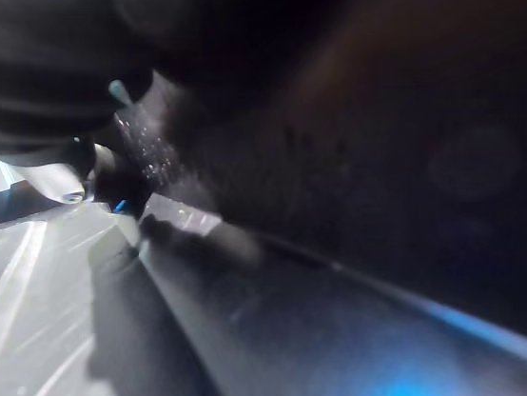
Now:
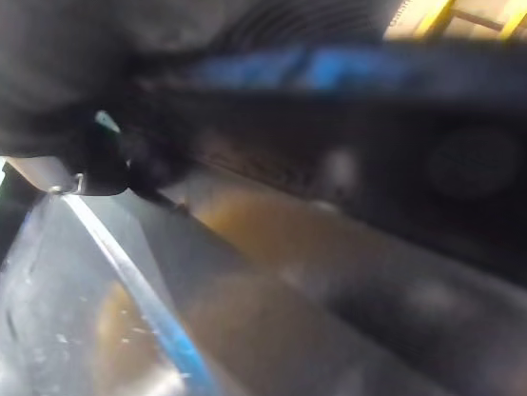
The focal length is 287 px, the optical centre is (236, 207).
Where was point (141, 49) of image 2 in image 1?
moved
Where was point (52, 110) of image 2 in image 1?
on the gripper
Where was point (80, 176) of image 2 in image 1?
on the gripper
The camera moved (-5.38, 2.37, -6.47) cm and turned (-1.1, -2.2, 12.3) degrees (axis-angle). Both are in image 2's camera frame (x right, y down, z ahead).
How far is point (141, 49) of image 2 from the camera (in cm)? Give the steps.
Match in image 1: it moved, so can't triangulate
Depth by eye ≈ 4.6 cm
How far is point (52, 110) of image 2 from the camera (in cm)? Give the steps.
Match in image 1: it moves with the camera, so can't triangulate
Depth by eye ≈ 4.8 cm
